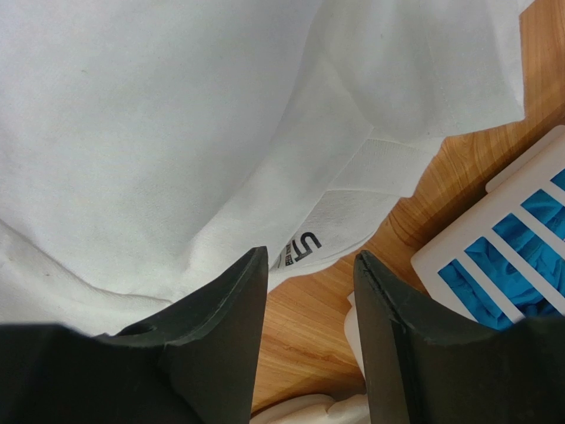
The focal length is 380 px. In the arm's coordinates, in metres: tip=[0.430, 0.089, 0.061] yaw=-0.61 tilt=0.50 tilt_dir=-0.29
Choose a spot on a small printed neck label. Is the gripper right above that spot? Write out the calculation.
Small printed neck label: pixel (306, 245)
Going straight down, the gripper lands at: (272, 199)
Offset right in the picture ≈ 0.012 m
Offset up in the picture ≈ -0.026 m
Picture right, in the arm's axes = (cos(yaw), sin(yaw)) = (cos(-0.61), sin(-0.61)) = (0.820, -0.573)
Picture up, in the arm's axes = (-sin(yaw), cos(yaw)) = (0.573, 0.820)
Move = offset right * picture right + offset up * picture up = 0.012 * (0.820, -0.573) + (-0.026) * (0.573, 0.820) = (-0.005, -0.028) m
Goal = tip + move = (0.430, 0.089) + (-0.005, -0.028) = (0.425, 0.061) m
Distance to move = sqrt((-0.005)^2 + (-0.028)^2) = 0.028 m
Lined up (within 0.02 m)? 0.028 >= 0.02, so no
